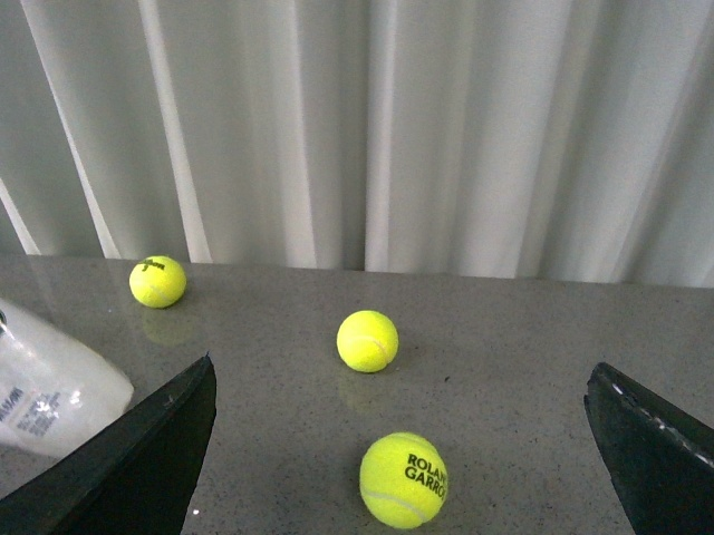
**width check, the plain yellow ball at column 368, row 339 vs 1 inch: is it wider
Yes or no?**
Yes.

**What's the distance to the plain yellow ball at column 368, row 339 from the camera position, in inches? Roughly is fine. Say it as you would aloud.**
Eighteen inches.

